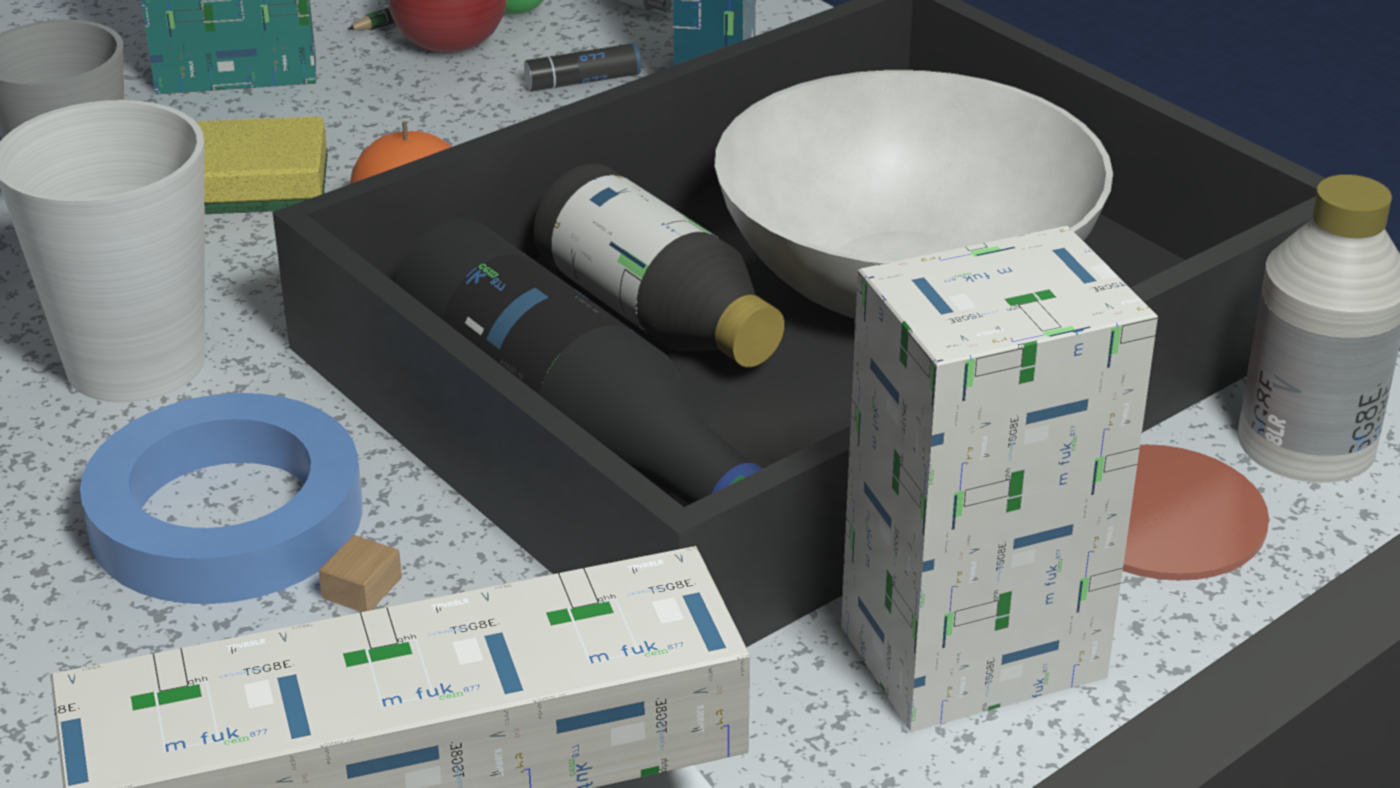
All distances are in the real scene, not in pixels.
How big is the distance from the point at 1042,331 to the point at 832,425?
250 millimetres

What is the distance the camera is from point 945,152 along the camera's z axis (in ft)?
3.827

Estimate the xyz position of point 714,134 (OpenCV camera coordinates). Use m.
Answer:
(0.008, -0.135, 1.182)

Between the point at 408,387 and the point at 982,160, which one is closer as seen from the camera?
the point at 408,387

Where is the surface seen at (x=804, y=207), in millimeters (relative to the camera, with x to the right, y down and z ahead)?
(53, -94, 1149)

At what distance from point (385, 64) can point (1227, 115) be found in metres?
1.448

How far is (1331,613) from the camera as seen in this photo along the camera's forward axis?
458 mm

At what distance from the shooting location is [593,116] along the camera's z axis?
44.15 inches

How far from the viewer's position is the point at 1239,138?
3.588 ft

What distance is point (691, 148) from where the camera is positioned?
1.176 meters

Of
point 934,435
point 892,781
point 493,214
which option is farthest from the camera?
point 493,214

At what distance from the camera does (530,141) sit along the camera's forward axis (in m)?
1.103

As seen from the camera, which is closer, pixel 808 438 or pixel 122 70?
pixel 808 438

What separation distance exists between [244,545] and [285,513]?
25 mm

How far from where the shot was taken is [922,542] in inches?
32.05

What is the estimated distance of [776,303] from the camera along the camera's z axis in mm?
1107

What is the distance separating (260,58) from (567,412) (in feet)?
1.393
